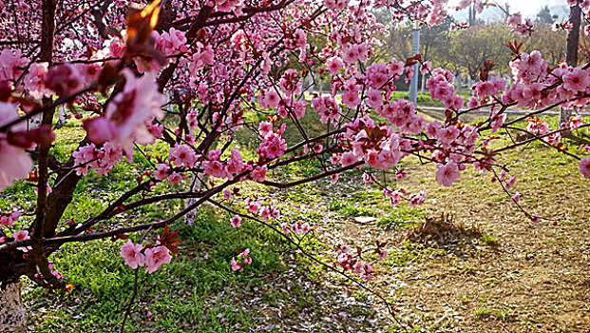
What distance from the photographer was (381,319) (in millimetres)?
3967

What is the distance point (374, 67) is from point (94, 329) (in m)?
2.93

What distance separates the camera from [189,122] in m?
4.53

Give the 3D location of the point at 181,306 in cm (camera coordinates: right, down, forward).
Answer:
(-99, 122, 375)

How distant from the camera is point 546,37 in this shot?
24.5m

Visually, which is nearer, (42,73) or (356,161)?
(42,73)

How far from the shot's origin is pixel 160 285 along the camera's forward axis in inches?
158

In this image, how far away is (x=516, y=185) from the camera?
6.97 m

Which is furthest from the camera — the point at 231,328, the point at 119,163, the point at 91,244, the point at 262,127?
the point at 119,163

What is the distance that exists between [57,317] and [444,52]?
109 ft

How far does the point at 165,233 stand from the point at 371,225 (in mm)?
4669

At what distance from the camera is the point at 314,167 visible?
344 inches

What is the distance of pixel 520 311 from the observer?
3.88 meters

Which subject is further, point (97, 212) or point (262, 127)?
point (97, 212)

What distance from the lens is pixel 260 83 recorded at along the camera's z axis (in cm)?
823

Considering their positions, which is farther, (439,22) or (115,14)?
(115,14)

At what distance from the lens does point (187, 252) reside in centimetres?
466

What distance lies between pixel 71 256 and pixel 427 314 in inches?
137

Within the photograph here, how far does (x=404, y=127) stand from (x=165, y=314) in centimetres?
269

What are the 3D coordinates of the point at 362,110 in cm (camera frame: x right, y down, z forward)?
(46, -38, 294)

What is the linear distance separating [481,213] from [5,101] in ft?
21.0

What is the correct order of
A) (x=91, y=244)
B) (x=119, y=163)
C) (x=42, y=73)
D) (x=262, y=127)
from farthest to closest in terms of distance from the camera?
(x=119, y=163) → (x=91, y=244) → (x=262, y=127) → (x=42, y=73)

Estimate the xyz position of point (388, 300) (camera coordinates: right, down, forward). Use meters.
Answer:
(0.92, 1.32, 4.25)
